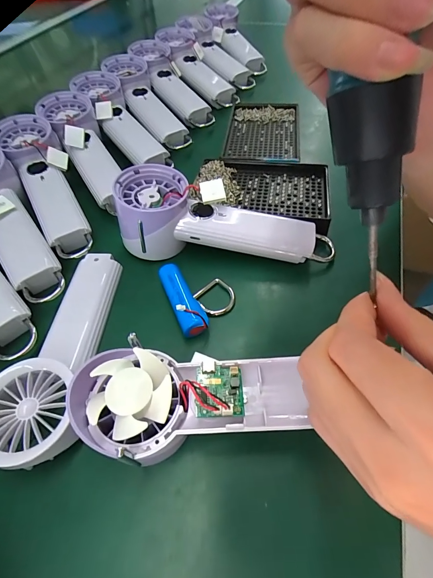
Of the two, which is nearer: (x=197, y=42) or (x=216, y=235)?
(x=216, y=235)

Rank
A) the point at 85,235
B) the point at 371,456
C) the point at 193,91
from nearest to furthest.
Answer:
1. the point at 371,456
2. the point at 85,235
3. the point at 193,91

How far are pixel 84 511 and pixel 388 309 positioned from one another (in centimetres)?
20.0

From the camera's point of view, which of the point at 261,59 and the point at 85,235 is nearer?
the point at 85,235

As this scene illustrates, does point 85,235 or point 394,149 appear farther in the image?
point 85,235

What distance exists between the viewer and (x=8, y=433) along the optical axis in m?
0.18

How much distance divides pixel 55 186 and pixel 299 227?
24.4 centimetres

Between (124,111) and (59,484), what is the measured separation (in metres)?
0.40

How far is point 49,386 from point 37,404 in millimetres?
12

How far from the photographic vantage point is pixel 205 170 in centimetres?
34.0

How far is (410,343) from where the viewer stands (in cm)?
14.1

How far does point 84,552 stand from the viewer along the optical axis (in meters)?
0.17

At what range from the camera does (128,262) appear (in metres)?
0.29

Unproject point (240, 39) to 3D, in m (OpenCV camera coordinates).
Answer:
(0.045, -0.475, 0.601)

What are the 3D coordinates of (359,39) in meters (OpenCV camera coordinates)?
(0.046, -0.080, 0.101)

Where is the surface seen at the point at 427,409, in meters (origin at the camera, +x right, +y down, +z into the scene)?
(0.066, 0.038, 0.099)

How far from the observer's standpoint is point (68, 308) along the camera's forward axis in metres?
0.26

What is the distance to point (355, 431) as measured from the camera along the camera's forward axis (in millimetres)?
114

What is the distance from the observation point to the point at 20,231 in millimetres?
293

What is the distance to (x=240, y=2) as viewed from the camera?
1.02 m

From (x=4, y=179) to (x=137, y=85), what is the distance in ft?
0.77

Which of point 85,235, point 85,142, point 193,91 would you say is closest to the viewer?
point 85,235

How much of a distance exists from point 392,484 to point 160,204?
0.24m
